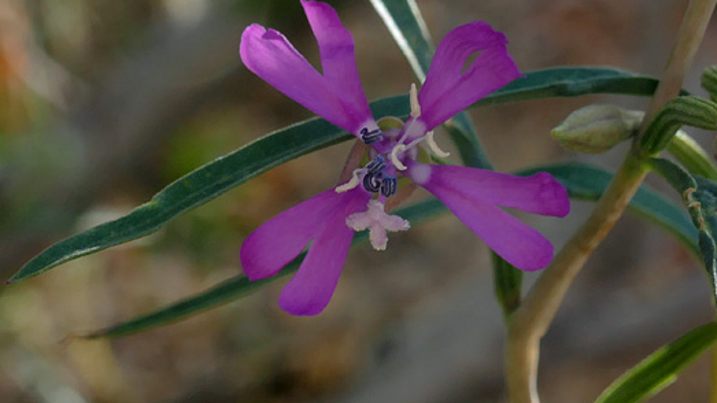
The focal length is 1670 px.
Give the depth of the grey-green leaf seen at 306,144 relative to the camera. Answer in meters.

0.158 m

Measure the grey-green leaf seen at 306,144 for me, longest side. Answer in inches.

2.4 in

